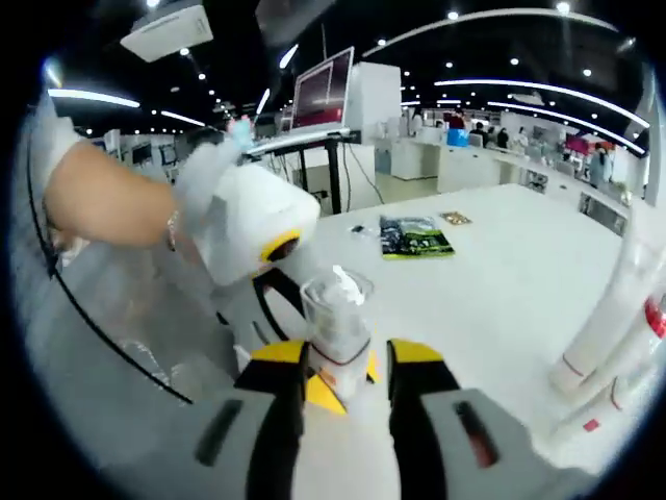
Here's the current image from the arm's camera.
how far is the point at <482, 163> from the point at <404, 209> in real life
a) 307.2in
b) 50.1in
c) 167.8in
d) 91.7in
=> d
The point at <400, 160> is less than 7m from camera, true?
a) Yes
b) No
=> a
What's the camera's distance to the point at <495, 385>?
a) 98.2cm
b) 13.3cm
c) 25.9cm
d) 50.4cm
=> b
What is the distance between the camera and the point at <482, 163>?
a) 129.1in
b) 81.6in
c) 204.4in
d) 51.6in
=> b
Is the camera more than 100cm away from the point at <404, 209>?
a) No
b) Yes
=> a
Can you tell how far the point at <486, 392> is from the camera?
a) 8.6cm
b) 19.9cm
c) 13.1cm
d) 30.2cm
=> c
